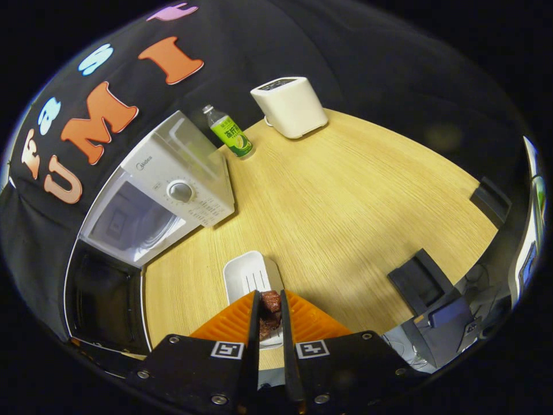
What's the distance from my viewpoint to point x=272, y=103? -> 37.1 cm
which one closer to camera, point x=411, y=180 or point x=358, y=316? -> point x=358, y=316
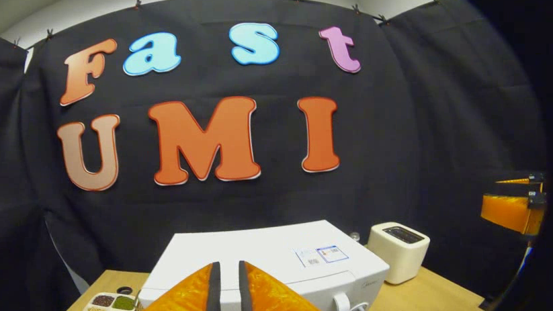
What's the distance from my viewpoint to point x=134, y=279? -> 49.4 cm
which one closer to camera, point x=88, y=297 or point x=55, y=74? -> point x=88, y=297
